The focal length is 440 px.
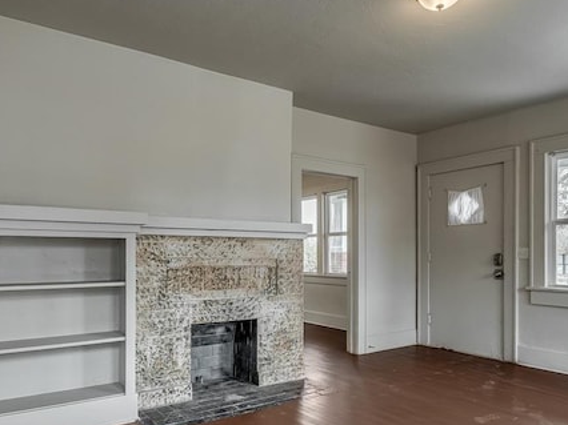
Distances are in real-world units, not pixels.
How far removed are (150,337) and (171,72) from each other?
211 centimetres

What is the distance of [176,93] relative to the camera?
11.9 feet

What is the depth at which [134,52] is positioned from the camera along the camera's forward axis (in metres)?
3.41

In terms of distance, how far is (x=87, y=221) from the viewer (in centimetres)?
272

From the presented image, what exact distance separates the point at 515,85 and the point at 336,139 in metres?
1.74

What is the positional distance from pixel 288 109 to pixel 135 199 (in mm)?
1800

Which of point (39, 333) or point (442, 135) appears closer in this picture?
point (39, 333)

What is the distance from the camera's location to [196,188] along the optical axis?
3.70 meters

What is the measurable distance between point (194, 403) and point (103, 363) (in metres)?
0.76

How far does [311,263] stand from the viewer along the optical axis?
7.69 metres

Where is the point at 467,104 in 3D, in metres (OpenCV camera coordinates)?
(1.87, -1.10, 4.95)

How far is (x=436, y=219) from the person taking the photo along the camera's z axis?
5843 mm

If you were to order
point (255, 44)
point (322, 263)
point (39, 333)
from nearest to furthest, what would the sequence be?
point (39, 333) → point (255, 44) → point (322, 263)

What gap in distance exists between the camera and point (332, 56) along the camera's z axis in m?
3.68

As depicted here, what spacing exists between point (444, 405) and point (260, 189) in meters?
2.33

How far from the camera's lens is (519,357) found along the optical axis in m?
4.98

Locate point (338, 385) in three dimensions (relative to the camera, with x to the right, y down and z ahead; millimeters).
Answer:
(473, 1556, 3948)

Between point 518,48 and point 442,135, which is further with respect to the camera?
point 442,135

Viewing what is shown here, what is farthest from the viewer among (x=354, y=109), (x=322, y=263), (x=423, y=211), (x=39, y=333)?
(x=322, y=263)

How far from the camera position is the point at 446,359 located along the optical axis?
16.8ft

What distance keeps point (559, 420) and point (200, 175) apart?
325cm

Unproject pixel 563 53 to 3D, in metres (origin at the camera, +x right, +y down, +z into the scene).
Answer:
(2.10, -1.19, 3.77)

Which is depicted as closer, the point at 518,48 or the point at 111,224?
the point at 111,224
